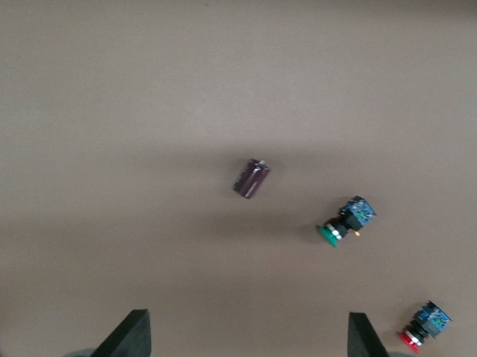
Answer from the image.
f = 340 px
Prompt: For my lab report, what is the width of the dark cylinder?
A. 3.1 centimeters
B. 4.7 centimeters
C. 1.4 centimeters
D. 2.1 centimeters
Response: A.

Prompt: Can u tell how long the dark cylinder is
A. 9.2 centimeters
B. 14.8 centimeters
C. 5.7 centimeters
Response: C.

